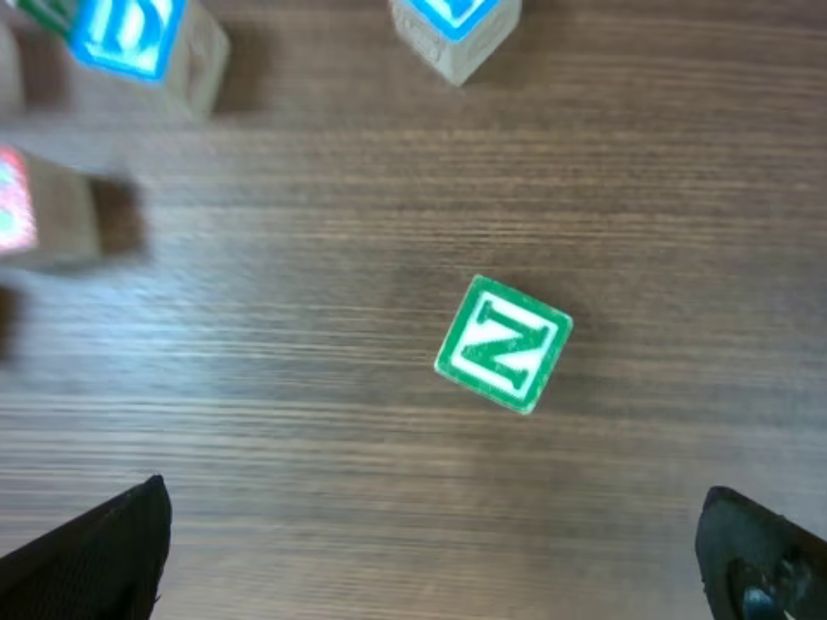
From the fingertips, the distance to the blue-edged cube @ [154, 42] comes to 0.152 m.
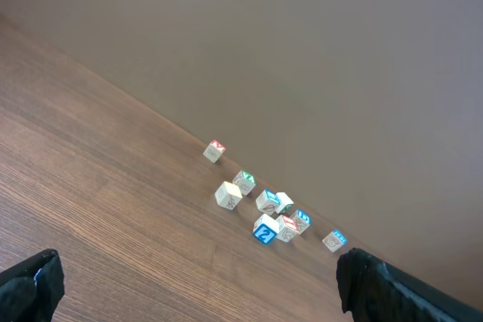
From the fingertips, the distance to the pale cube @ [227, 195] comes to 0.371 m.
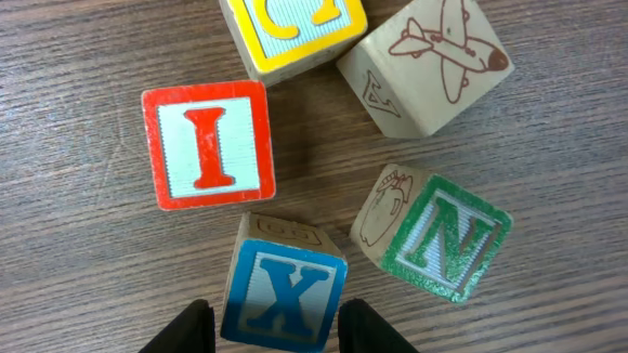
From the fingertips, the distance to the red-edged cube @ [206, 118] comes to 0.056 m.
